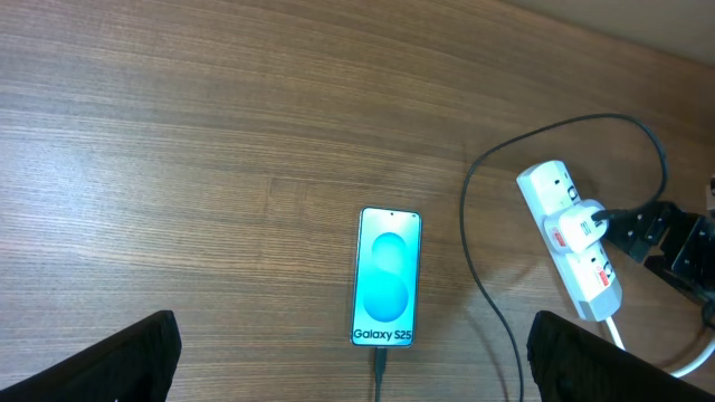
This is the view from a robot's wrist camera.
<question>Which is more near to the fingers, the phone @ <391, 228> or the white adapter @ <572, 233>? Answer in a sentence.</question>
<answer>Of the phone and the white adapter @ <572, 233>, the one closer to the gripper's fingertips is the phone.</answer>
